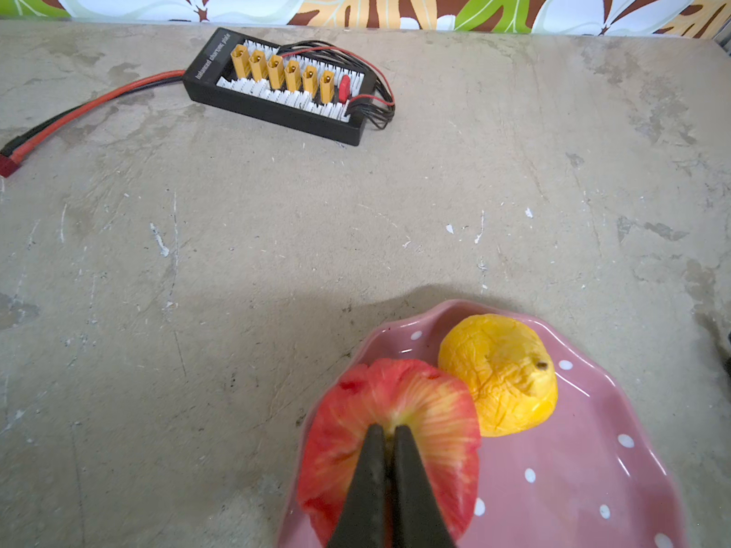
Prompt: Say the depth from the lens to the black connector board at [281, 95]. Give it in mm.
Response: About 246 mm.

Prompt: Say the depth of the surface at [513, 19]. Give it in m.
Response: 0.369 m from the camera.

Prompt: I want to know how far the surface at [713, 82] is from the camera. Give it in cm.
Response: Looks like 35.0 cm.

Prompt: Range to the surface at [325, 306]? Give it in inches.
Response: It's 7.8 in away.

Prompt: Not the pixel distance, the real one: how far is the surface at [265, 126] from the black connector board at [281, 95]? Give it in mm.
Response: Around 26 mm.

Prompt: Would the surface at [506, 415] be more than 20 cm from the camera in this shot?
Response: No.

